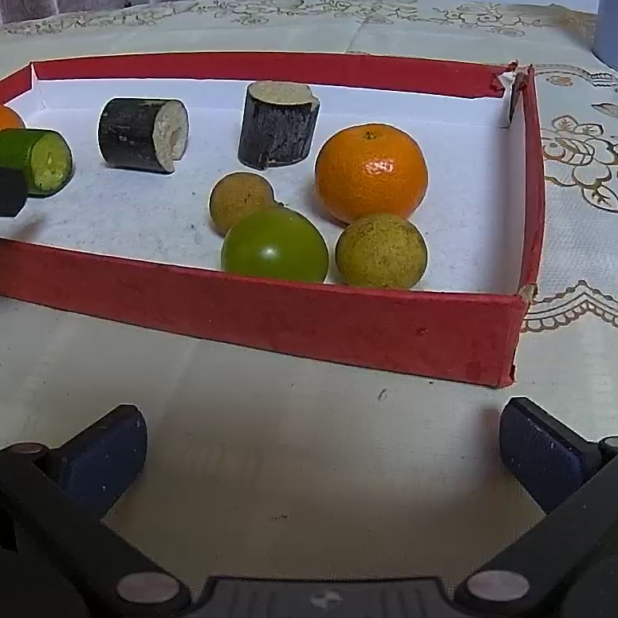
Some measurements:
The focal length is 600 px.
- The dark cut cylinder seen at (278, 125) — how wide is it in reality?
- Approx. 3.4cm.
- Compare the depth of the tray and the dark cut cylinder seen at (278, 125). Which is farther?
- The dark cut cylinder.
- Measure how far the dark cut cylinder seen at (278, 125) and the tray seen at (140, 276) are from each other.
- Approx. 12.1cm.
